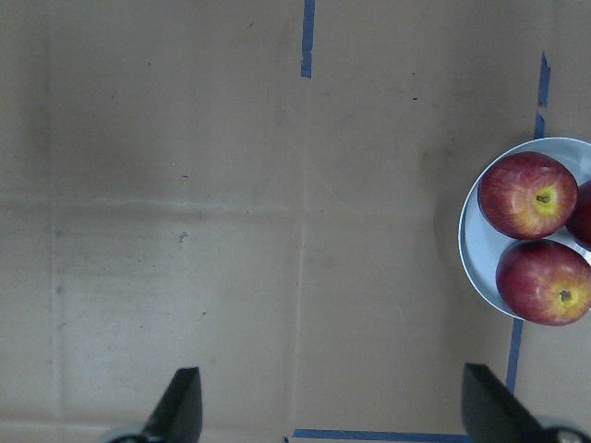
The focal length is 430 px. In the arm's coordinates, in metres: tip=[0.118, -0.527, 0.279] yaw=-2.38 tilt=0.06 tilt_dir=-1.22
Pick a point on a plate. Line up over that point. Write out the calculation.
Plate: at (483, 245)
Going straight down, the gripper lands at: (305, 265)
Error right in the image ~ 0.178 m
Error up in the image ~ 0.020 m
Image right, in the arm's axes = (cos(yaw), sin(yaw)) = (cos(-2.38), sin(-2.38)) = (-0.724, -0.690)
Image up, in the arm's axes = (-sin(yaw), cos(yaw)) = (0.690, -0.724)
Move = error right * image right + error up * image up = 0.178 * (-0.724, -0.690) + 0.020 * (0.690, -0.724) = (-0.115, -0.137) m
New position = tip + move = (0.118, -0.527) + (-0.115, -0.137) = (0.003, -0.664) m
Length of the move = sqrt((-0.115)**2 + (-0.137)**2) = 0.179 m
Lined up to begin with (within 0.02 m)? 0.179 >= 0.02, so no
